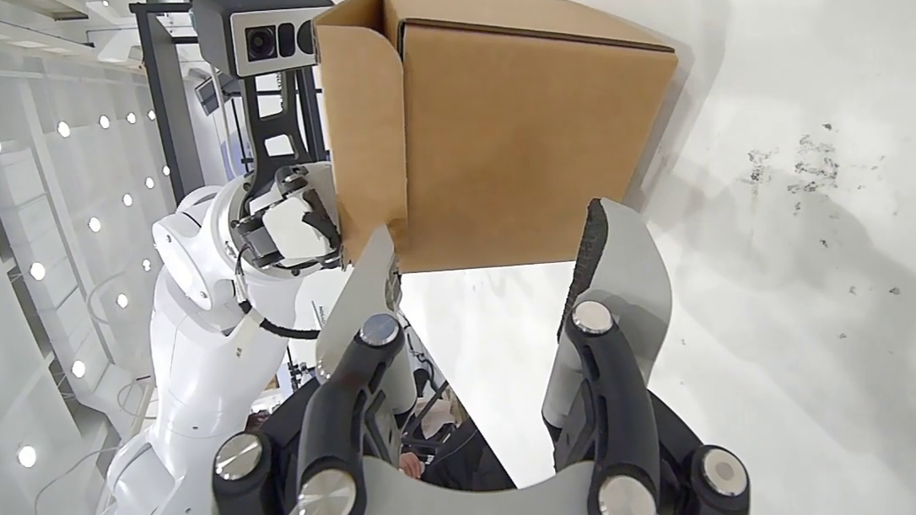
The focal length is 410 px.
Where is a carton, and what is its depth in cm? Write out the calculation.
Pixel: (530, 144)
Edges: (326, 117), (643, 153)
Size in pixels = sqrt((643 - 326)^2 + (153 - 117)^2) = 319 px
Physical size: about 10.0 cm
Depth = focal length * physical size / size in pixels = 410 * 10.0 / 319 = 12.9 cm
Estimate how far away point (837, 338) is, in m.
0.10
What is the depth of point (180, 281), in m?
0.29
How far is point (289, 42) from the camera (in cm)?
20.8
